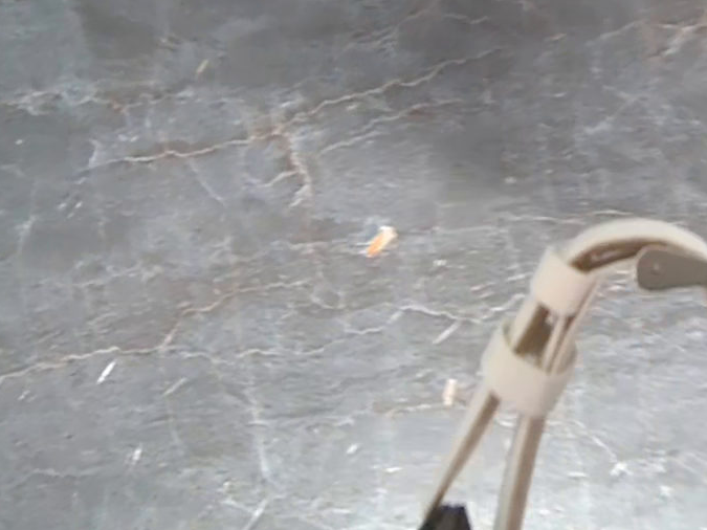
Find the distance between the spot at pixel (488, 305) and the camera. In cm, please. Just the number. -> 18.1
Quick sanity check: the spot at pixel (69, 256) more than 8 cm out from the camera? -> yes
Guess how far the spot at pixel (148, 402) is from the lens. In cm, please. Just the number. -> 20.4
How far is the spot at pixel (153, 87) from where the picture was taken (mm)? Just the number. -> 192
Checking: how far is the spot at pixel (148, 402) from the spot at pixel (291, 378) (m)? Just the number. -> 0.034
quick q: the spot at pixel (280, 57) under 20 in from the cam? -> yes
